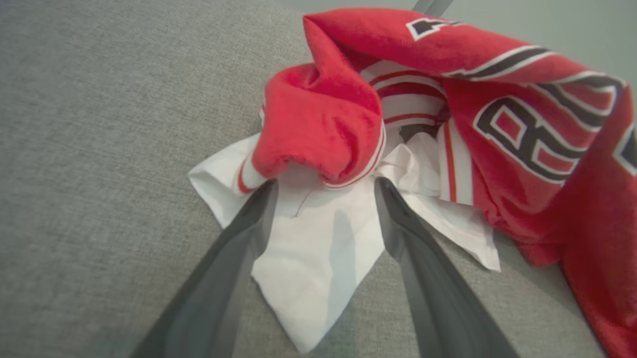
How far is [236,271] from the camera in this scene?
6.8 cm

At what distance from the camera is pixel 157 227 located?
90mm

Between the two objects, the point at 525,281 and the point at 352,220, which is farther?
the point at 525,281

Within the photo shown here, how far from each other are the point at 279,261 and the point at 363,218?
4.9cm

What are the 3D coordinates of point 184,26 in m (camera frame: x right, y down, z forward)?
(-0.085, -0.092, 0.150)

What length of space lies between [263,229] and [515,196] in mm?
129

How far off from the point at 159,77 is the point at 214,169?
0.064 meters

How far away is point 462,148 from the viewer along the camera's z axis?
129 millimetres

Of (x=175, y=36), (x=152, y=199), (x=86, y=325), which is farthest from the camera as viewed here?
(x=175, y=36)

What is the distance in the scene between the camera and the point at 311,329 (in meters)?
0.094

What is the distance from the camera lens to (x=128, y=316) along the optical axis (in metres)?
0.075

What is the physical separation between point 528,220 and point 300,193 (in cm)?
13.7

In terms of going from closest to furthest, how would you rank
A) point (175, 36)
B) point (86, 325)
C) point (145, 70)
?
point (86, 325), point (145, 70), point (175, 36)

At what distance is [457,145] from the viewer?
0.130 m

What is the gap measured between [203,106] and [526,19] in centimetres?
70.4

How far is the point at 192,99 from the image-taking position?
12.4 centimetres

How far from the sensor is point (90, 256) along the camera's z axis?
78 millimetres

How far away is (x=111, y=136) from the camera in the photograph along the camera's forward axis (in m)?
0.099

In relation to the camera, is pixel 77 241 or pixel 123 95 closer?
pixel 77 241

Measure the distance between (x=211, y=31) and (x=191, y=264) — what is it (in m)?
0.146

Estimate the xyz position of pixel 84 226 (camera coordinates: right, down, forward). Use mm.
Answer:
(-82, 19, 81)

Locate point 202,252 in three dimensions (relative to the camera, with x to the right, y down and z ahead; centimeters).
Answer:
(-4.5, 3.1, 9.2)
